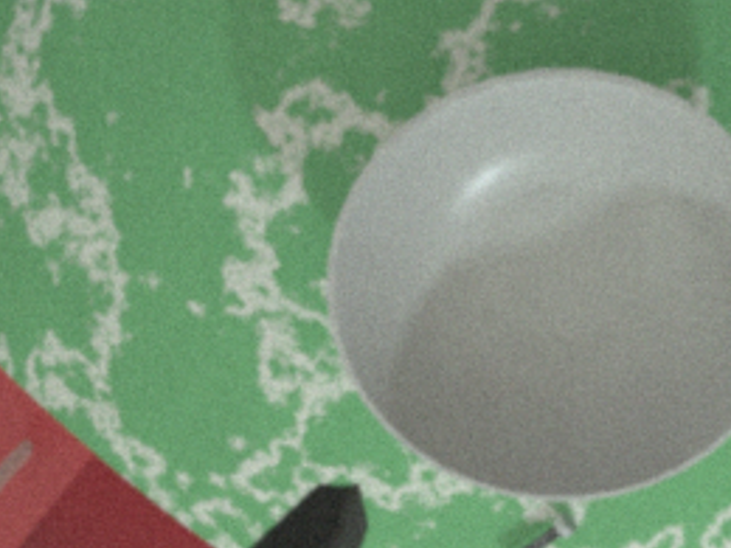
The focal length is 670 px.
### Range to the spot at (x=617, y=198)? Answer in a sentence.
Looking through the camera, the spot at (x=617, y=198) is about 27.2 cm away.

### What distance is the bolt near (x=544, y=540) from the camera at? Answer in a sentence.
The depth of the bolt near (x=544, y=540) is 34.6 cm.

### What's the depth of the bowl near (x=560, y=285) in this frame? Answer in a sentence.
From the look of it, the bowl near (x=560, y=285) is 29.4 cm from the camera.

### From the camera, how far is the spot at (x=451, y=186)? Answer in a sentence.
The depth at the spot at (x=451, y=186) is 28.1 cm.

### Compute the depth of the spot at (x=538, y=285) in camera coordinates. Answer in a sentence.
Looking through the camera, the spot at (x=538, y=285) is about 29.7 cm away.

### Which of these is closer to the viewer: the spot at (x=231, y=88) or the spot at (x=99, y=490)? Answer in a sentence.
From the camera's viewpoint, the closer of the spot at (x=231, y=88) and the spot at (x=99, y=490) is the spot at (x=231, y=88).

### Estimate depth: the spot at (x=7, y=318). Answer in a sentence.
The spot at (x=7, y=318) lies at roughly 40.1 cm from the camera.

